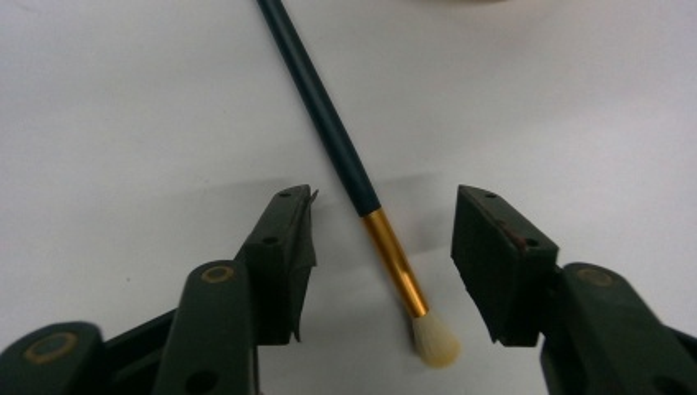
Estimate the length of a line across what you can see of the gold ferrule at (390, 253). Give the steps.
Actual span ≈ 3.7 cm
Endpoints: (371, 212), (420, 315)
Span in pixels = √((420 − 371)² + (315 − 212)²) = 114 px
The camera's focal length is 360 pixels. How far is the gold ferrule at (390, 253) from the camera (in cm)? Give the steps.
Depth = focal length × actual span / span in pixels = 360 × 3.7 / 114 = 11.7 cm
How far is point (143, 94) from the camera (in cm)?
10.7
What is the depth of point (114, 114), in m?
0.106
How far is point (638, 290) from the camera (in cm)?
12.7
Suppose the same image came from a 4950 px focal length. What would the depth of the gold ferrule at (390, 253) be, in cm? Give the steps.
Depth = focal length × actual span / span in pixels = 4950 × 3.7 / 114 = 160.7 cm
